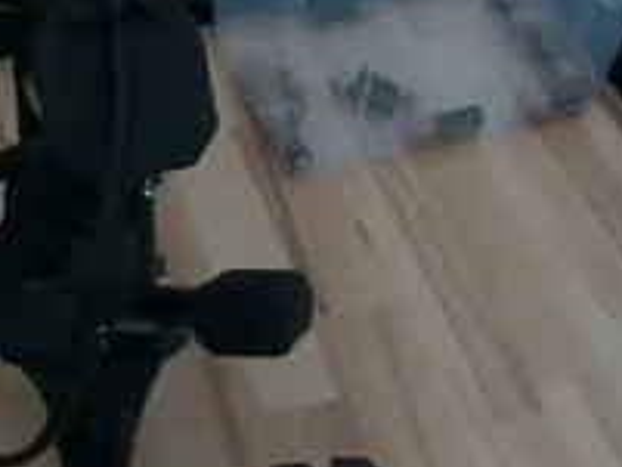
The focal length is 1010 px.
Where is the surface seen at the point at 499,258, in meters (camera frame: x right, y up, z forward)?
(0.103, -0.015, 0.576)

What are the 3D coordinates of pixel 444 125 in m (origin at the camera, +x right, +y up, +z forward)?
(0.077, 0.063, 0.624)

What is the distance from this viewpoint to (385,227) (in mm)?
584

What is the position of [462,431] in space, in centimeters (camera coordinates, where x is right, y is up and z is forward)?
(7.3, -9.8, 49.7)

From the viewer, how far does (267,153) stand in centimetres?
61.6

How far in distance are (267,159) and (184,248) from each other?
8.7cm

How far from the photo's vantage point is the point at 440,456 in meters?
0.486

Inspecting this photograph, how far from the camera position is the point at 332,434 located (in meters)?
0.488

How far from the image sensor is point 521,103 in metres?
0.637

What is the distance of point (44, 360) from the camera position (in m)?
0.387

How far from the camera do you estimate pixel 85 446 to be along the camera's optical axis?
42.7 centimetres

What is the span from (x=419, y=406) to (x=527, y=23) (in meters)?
0.223

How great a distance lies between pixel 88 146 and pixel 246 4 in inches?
10.11

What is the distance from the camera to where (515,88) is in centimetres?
62.3

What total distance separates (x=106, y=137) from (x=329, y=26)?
0.681ft

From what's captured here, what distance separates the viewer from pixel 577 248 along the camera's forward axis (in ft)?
1.923

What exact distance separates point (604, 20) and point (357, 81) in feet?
0.493
